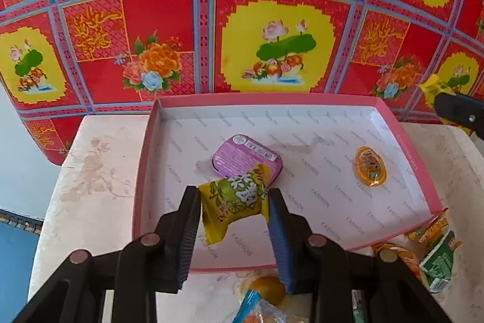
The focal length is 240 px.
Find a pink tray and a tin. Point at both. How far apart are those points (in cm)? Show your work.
Pink tray: at (415, 162), depth: about 20.8 cm
Tin: at (247, 156), depth: about 21.3 cm
Difference in the image plane: about 18.9 cm
Depth difference = 21.3 - 20.8 = 0.5 cm
Straight-line distance = sqrt(difference in the image plane^2 + depth difference^2) = sqrt(18.9^2 + 0.5^2) = 18.9 cm
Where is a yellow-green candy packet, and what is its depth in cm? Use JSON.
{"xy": [235, 202], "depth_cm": 11.0}
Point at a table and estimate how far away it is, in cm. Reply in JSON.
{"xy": [91, 202], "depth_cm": 18.8}
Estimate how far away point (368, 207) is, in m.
0.199
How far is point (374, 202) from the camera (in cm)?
20.2
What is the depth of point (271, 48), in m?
0.223
